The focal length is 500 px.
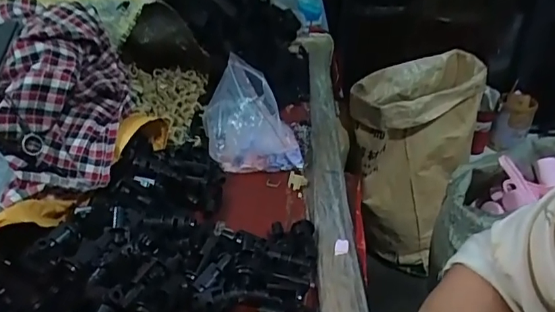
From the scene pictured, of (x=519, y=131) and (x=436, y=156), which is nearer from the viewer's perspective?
(x=436, y=156)

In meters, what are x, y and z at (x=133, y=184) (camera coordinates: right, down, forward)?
(-0.167, 0.033, 0.578)

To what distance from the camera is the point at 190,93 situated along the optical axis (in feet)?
2.925

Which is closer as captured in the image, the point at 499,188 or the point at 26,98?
the point at 26,98

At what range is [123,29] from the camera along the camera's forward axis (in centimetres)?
77.2

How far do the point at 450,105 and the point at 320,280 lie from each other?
2.800 ft

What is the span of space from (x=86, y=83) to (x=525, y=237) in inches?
22.01

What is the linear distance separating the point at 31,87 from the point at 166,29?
30.5cm

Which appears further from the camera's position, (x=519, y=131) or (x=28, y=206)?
(x=519, y=131)

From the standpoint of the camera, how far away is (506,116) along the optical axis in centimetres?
157.3

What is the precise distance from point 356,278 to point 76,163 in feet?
1.167

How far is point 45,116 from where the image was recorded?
59.3cm

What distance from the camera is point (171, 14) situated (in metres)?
0.797

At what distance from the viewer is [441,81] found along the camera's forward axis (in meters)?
1.356

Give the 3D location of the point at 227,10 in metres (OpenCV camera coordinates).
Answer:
(-0.096, -0.281, 0.962)

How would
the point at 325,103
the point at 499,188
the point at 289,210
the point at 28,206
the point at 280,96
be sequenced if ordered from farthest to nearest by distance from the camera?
the point at 280,96 → the point at 325,103 → the point at 499,188 → the point at 289,210 → the point at 28,206

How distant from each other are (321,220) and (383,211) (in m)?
0.846

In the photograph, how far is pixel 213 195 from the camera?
2.066 ft

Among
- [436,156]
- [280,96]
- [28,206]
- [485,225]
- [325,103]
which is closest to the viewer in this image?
[28,206]

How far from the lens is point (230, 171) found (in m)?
0.701

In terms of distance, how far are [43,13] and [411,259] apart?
1.160m

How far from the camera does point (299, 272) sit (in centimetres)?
51.0

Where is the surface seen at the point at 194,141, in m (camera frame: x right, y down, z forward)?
(-0.123, -0.022, 0.735)
